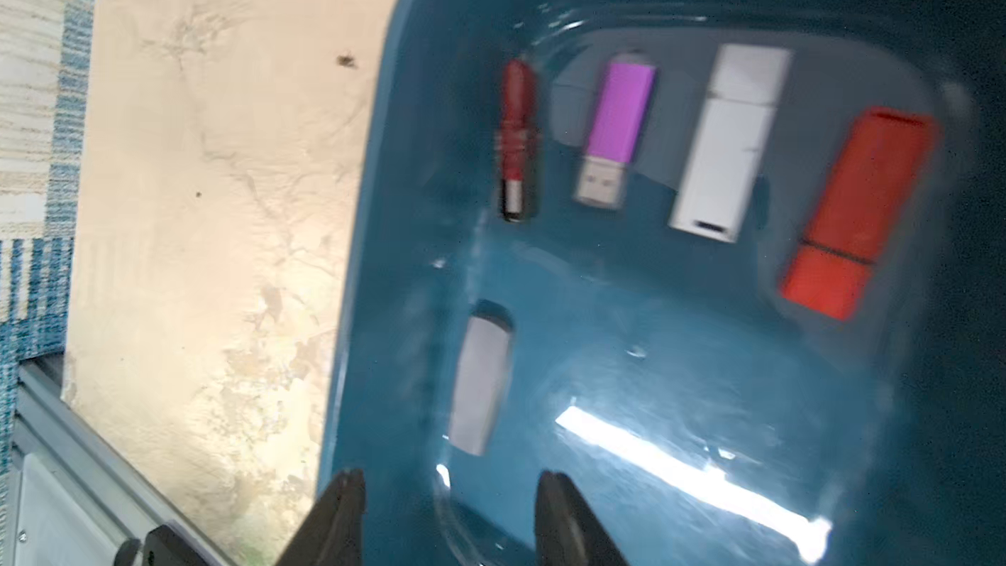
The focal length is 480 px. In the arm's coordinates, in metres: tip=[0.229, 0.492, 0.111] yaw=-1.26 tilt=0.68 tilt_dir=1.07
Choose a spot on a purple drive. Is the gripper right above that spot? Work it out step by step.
Purple drive: at (620, 111)
Going straight down, the gripper lands at: (581, 376)
Gap right in the image ≈ 0.016 m
Gap up in the image ≈ 0.090 m
Image right, in the arm's axes = (cos(yaw), sin(yaw)) = (cos(-1.26), sin(-1.26)) = (0.306, -0.952)
Image up, in the arm's axes = (-sin(yaw), cos(yaw)) = (0.952, 0.306)
Move = gap right × image right + gap up × image up = 0.016 × (0.306, -0.952) + 0.090 × (0.952, 0.306) = (0.091, 0.012) m
Goal = tip + move = (0.229, 0.492) + (0.091, 0.012) = (0.320, 0.504) m
Distance to move = √(0.091² + 0.012²) = 0.092 m
Lined up (within 0.02 m)? 0.092 ≥ 0.02, so no
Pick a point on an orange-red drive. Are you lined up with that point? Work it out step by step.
Orange-red drive: at (860, 209)
Going straight down, the gripper lands at: (581, 376)
Gap right in the image ≈ 0.083 m
Gap up in the image ≈ 0.058 m
Image right, in the arm's axes = (cos(yaw), sin(yaw)) = (cos(-1.26), sin(-1.26)) = (0.306, -0.952)
Image up, in the arm's axes = (-sin(yaw), cos(yaw)) = (0.952, 0.306)
Move = gap right × image right + gap up × image up = 0.083 × (0.306, -0.952) + 0.058 × (0.952, 0.306) = (0.081, -0.061) m
Goal = tip + move = (0.229, 0.492) + (0.081, -0.061) = (0.310, 0.431) m
Distance to move = √(0.081² + (-0.061)²) = 0.101 m
Lined up (within 0.02 m)? 0.101 ≥ 0.02, so no
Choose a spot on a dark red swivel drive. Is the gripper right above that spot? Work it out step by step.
Dark red swivel drive: at (516, 138)
Going straight down, the gripper lands at: (581, 376)
Gap right in the image ≈ -0.019 m
Gap up in the image ≈ 0.084 m
Image right, in the arm's axes = (cos(yaw), sin(yaw)) = (cos(-1.26), sin(-1.26)) = (0.306, -0.952)
Image up, in the arm's axes = (-sin(yaw), cos(yaw)) = (0.952, 0.306)
Move = gap right × image right + gap up × image up = -0.019 × (0.306, -0.952) + 0.084 × (0.952, 0.306) = (0.074, 0.044) m
Goal = tip + move = (0.229, 0.492) + (0.074, 0.044) = (0.303, 0.536) m
Distance to move = √(0.074² + 0.044²) = 0.086 m
Lined up (within 0.02 m)? 0.086 ≥ 0.02, so no
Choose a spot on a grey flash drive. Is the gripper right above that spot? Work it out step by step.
Grey flash drive: at (481, 378)
Going straight down, the gripper lands at: (581, 376)
Gap right in the image ≈ -0.039 m
Gap up in the image ≈ -0.005 m
Image right, in the arm's axes = (cos(yaw), sin(yaw)) = (cos(-1.26), sin(-1.26)) = (0.306, -0.952)
Image up, in the arm's axes = (-sin(yaw), cos(yaw)) = (0.952, 0.306)
Move = gap right × image right + gap up × image up = -0.039 × (0.306, -0.952) + (-0.005) × (0.952, 0.306) = (-0.017, 0.036) m
Goal = tip + move = (0.229, 0.492) + (-0.017, 0.036) = (0.212, 0.528) m
Distance to move = √((-0.017)² + 0.036²) = 0.040 m
Lined up (within 0.02 m)? 0.040 ≥ 0.02, so no
